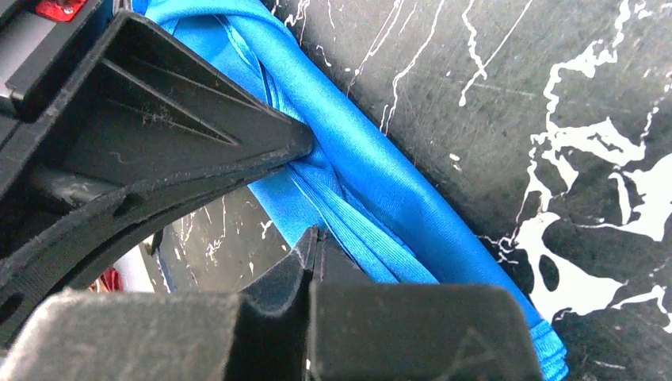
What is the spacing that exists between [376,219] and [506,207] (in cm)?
4.5

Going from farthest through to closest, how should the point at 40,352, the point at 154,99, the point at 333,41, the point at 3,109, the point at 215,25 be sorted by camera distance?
the point at 215,25, the point at 333,41, the point at 154,99, the point at 3,109, the point at 40,352

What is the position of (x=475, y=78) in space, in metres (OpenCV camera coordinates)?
(0.042, -0.035, 0.104)

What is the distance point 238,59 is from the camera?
0.559 feet

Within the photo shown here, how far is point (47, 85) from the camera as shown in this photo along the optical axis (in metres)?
0.088

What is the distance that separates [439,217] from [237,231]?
0.156 meters

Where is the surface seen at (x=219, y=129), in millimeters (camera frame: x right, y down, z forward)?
(-42, -23, 123)

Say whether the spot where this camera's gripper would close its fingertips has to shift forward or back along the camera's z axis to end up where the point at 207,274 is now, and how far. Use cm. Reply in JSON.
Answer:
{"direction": "forward", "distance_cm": 13.0}

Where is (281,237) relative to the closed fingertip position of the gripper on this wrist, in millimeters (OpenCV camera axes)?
(-23, 7, 42)

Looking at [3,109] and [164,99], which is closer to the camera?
[3,109]

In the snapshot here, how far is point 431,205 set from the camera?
0.364ft

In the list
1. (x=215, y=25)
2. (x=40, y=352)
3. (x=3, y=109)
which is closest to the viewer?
(x=40, y=352)

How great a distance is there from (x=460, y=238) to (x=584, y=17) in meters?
0.065

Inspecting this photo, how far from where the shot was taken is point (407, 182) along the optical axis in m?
0.115

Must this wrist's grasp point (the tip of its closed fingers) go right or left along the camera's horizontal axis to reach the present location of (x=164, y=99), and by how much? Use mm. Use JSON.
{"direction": "left", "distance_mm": 49}

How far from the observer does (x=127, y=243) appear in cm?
11.4

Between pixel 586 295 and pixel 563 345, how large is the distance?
1.4cm

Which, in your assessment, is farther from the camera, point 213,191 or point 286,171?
point 286,171

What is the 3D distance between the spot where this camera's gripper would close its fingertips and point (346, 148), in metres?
0.042

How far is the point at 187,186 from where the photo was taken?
10.9 cm

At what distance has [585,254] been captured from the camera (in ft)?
0.289

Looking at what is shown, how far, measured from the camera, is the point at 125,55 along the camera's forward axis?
0.119 metres

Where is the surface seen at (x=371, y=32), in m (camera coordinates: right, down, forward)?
(0.013, -0.061, 0.131)

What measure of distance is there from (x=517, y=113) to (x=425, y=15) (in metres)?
0.046

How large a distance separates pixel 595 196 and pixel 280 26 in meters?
0.138

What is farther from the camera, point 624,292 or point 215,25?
point 215,25

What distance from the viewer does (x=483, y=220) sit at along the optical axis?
0.352 feet
